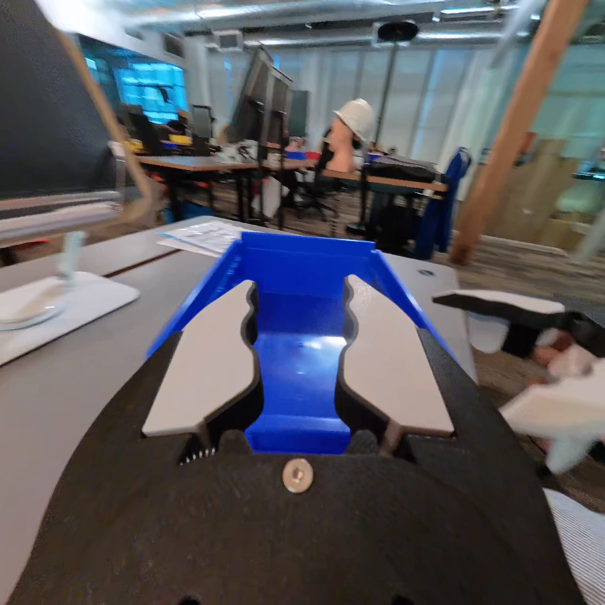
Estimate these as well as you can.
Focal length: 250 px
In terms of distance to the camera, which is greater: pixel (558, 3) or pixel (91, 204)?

pixel (558, 3)

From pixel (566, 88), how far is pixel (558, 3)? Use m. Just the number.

3.40

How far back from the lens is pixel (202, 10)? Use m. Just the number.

4.49

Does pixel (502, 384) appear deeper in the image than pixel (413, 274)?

Yes.

